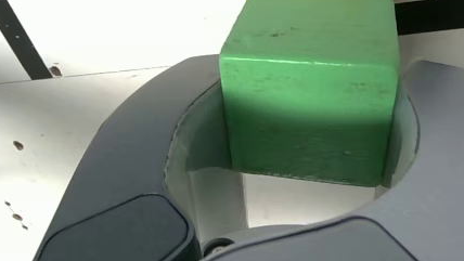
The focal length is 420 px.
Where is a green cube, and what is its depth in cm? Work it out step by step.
Position in the image: (309, 60)
Opposite edges: (220, 72), (395, 90)
Apparent span = √((395 - 220)² + (90 - 72)²) = 176 px
Physical span ≈ 3.9 cm
Depth = focal length · physical span / apparent span = 420 · 3.9 / 176 = 9.3 cm
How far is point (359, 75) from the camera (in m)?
0.092
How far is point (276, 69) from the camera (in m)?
0.096
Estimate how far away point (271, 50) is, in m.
0.098
